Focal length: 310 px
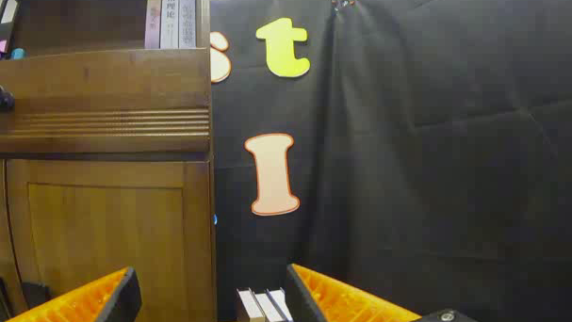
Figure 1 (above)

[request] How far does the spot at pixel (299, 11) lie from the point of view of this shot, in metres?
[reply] 1.058
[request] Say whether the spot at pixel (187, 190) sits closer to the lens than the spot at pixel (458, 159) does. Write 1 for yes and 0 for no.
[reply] 1
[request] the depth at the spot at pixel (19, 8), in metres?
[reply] 0.493
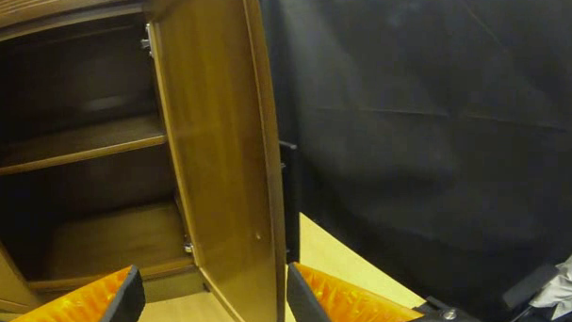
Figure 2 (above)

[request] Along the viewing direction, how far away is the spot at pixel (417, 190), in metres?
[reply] 0.756
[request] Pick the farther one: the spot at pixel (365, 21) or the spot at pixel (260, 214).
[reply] spot at pixel (365, 21)
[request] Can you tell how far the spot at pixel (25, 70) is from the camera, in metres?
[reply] 0.482
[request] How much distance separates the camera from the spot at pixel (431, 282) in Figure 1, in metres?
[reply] 0.628
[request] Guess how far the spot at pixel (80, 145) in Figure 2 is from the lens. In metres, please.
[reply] 0.400
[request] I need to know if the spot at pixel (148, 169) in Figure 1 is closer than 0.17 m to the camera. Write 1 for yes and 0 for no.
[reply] 0
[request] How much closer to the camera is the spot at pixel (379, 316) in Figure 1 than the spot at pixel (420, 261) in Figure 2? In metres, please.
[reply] 0.680
